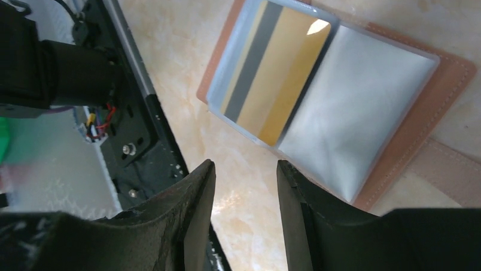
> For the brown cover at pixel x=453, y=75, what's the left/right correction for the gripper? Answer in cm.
Right: 10.7 centimeters
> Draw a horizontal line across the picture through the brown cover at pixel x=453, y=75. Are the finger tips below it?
Yes
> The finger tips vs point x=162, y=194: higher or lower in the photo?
Higher
